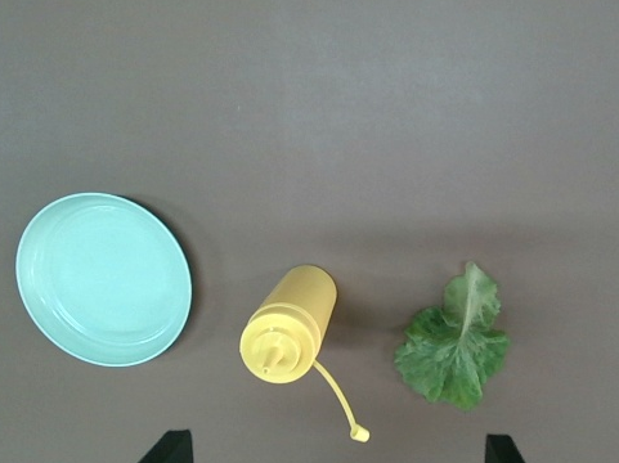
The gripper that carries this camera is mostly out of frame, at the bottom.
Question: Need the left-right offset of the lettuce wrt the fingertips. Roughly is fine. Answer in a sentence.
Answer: The lateral move that lines the hand up with the lettuce is 99 mm right.

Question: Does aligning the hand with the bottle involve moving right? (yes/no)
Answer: No

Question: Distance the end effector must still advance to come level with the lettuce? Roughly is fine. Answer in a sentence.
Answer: The approach-axis offset between the TCP and the lettuce is 382 mm.

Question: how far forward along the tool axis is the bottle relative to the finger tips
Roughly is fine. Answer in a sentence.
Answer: The gripper's remaining advance to be level with the bottle is 227 mm.

